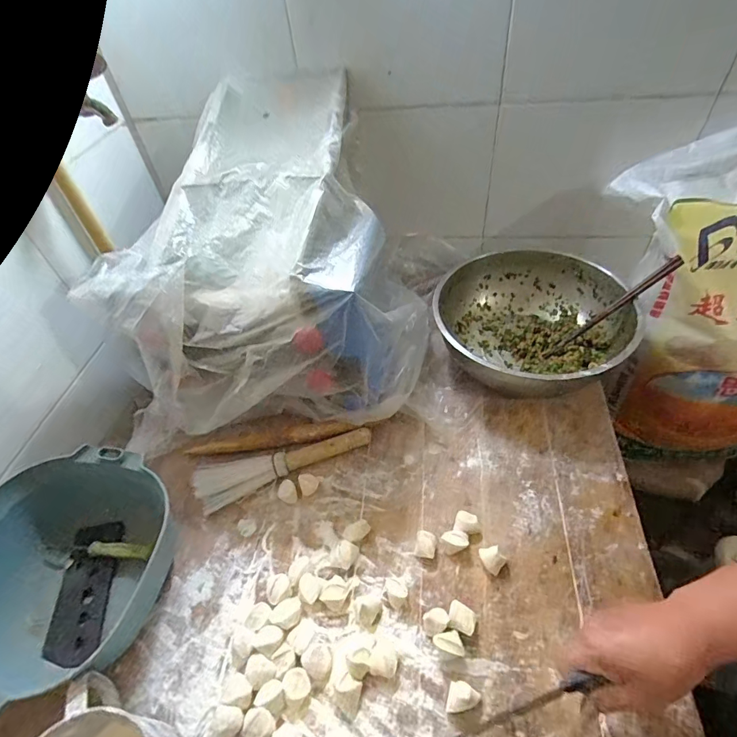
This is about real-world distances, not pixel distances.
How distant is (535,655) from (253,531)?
36.4cm

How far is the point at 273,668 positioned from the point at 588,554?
1.250 feet

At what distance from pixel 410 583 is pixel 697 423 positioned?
0.675 m

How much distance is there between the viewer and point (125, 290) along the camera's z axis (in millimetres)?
539

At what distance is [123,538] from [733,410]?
1016 millimetres

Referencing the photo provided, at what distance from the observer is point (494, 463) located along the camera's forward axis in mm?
608

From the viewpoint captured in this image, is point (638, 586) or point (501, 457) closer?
point (638, 586)

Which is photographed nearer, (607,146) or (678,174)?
(678,174)

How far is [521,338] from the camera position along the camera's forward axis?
2.483ft

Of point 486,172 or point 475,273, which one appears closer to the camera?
point 475,273

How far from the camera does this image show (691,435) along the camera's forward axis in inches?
33.32

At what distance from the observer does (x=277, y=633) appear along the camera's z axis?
0.477 metres

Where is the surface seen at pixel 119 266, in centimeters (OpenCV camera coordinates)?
(-32.3, -13.3, 57.0)

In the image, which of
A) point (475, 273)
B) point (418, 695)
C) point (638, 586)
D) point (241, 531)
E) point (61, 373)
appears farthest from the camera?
point (475, 273)

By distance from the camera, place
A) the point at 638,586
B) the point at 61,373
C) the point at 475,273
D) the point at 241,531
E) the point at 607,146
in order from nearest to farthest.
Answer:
the point at 638,586, the point at 241,531, the point at 61,373, the point at 475,273, the point at 607,146

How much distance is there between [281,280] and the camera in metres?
0.529

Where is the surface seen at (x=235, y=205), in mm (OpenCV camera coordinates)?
(-180, -221, 593)

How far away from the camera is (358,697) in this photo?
44.2cm

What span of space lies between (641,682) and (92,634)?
572 mm

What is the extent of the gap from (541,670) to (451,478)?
9.21 inches

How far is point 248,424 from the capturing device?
0.671 m

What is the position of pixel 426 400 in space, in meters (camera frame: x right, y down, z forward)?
(0.092, 0.050, 0.676)

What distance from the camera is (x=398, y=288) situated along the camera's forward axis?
79.7 cm
